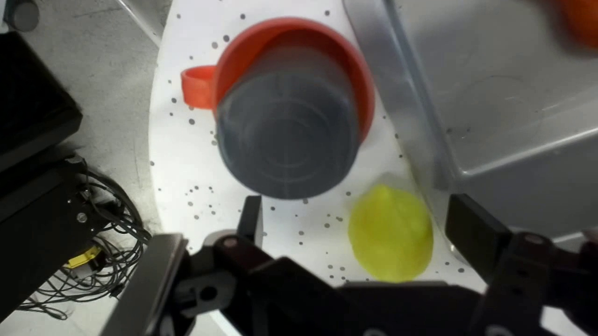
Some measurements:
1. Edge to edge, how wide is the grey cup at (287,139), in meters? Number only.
0.040
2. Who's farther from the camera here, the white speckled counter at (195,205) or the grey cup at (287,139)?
white speckled counter
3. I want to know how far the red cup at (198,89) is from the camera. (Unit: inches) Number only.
5.2
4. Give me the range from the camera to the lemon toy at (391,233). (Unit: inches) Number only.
5.9
